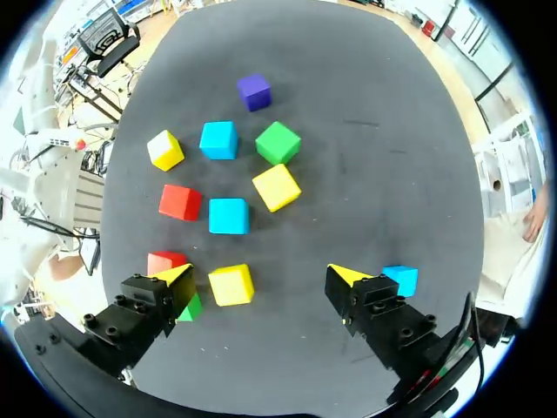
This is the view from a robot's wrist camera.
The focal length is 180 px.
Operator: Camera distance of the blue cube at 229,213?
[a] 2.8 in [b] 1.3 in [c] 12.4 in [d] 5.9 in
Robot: d
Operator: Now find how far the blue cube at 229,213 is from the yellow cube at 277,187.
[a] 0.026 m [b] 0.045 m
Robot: b
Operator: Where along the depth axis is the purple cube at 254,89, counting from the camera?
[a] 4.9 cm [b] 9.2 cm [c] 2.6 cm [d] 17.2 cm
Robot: d
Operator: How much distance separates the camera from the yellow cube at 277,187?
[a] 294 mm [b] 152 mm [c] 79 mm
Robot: b
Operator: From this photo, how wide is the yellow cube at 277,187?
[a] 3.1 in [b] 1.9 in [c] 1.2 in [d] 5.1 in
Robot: c
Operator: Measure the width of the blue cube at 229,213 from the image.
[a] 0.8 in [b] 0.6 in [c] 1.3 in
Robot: c
